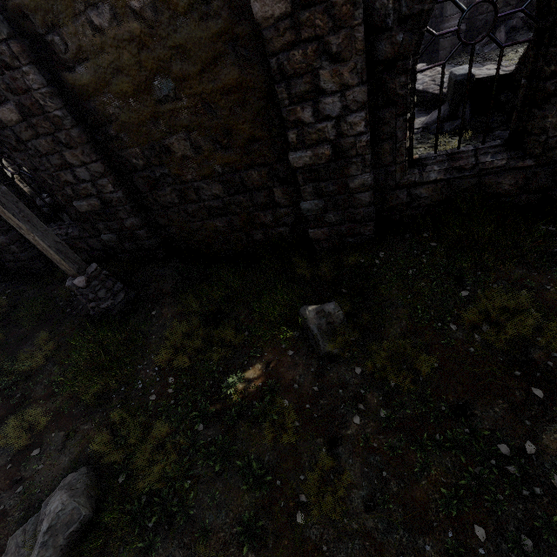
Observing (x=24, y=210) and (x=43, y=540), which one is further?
(x=24, y=210)

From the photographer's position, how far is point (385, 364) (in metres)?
4.27

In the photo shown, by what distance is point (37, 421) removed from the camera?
16.8 ft

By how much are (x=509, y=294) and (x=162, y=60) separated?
640cm

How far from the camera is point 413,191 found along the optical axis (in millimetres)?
5238

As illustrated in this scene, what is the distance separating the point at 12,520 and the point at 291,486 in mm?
4081

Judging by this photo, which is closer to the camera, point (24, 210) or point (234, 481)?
point (234, 481)

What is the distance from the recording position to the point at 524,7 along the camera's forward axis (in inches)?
142

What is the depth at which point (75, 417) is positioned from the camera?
5.12 m

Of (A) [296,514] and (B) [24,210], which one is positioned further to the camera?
(B) [24,210]

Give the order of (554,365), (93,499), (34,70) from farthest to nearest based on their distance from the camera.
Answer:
(34,70), (93,499), (554,365)

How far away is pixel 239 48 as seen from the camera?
4.21 m

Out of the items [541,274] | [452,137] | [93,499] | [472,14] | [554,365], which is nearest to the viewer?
[554,365]

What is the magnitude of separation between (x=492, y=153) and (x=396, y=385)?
13.8 feet

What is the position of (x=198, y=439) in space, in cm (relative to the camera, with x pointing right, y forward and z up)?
(-124, 433, -250)

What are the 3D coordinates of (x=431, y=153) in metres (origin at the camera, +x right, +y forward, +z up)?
(2.80, 5.10, 2.29)

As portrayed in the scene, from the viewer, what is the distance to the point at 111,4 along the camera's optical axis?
413 cm

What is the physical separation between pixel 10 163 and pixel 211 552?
54.1ft

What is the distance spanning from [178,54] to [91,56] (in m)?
1.57

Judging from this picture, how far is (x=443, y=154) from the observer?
196 inches

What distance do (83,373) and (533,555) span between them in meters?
6.80

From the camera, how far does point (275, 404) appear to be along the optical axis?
445 centimetres

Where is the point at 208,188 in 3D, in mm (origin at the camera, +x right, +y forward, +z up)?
(-1520, 6043, 1955)
